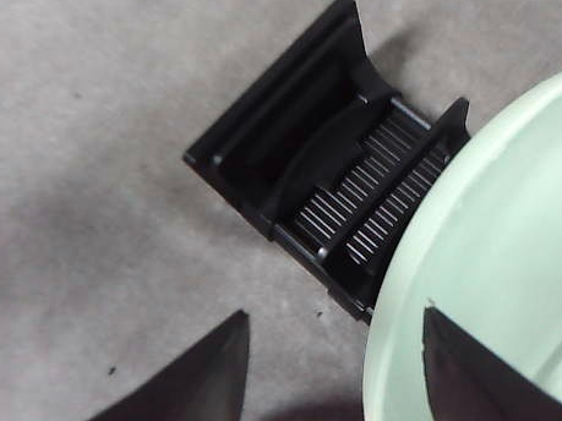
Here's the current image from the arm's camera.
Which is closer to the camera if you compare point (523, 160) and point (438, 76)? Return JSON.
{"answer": "point (523, 160)"}
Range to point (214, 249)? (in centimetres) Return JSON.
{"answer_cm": 33.0}
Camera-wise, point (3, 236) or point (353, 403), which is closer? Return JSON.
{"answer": "point (353, 403)"}
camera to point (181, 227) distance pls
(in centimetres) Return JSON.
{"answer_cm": 33.7}
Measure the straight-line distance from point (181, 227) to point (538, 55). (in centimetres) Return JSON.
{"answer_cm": 23.8}
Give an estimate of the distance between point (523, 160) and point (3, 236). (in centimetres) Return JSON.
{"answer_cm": 30.6}
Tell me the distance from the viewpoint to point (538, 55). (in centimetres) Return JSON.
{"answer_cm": 31.9}
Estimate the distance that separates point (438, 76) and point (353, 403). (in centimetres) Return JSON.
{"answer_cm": 19.6}
